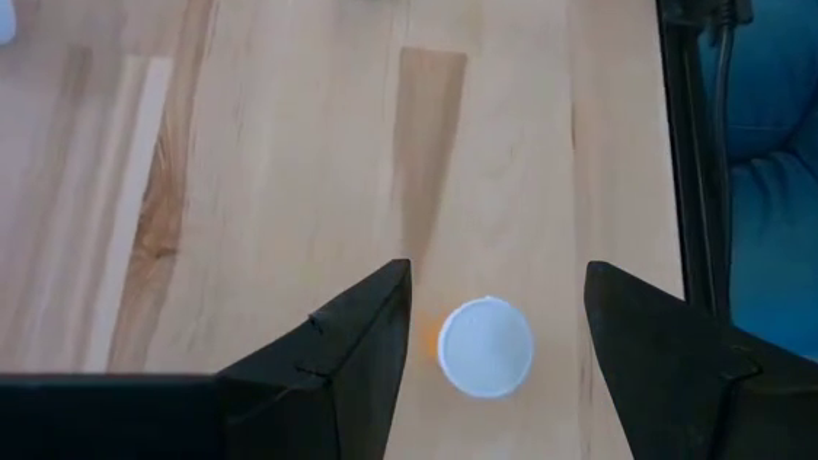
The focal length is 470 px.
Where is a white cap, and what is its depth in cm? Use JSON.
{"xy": [485, 348], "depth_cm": 13.0}
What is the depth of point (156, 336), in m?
0.174
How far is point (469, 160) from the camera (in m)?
0.218
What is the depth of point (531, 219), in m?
0.216
